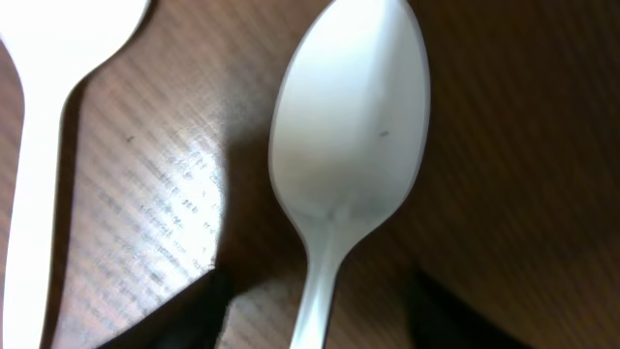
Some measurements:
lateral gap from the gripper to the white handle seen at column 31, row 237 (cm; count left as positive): 8.1
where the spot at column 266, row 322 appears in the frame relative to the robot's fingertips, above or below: below
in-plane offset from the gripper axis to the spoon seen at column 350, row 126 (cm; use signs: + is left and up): (-1.0, 4.8)
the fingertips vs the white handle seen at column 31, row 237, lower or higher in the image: lower
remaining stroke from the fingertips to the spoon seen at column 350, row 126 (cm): 0.6
